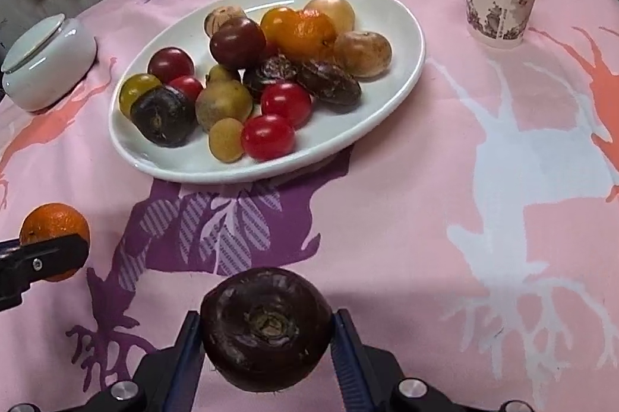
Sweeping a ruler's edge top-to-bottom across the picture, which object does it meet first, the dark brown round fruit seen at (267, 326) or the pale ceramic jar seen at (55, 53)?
The pale ceramic jar.
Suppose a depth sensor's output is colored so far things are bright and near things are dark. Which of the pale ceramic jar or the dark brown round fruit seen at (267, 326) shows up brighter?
The pale ceramic jar.
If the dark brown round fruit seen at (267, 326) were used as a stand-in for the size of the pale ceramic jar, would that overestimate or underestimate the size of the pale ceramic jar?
Underestimate.
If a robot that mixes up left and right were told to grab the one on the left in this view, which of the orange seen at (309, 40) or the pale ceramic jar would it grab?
The orange.
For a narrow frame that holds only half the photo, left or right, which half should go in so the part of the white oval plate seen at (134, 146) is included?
Left.
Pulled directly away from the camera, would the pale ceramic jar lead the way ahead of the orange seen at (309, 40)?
Yes.
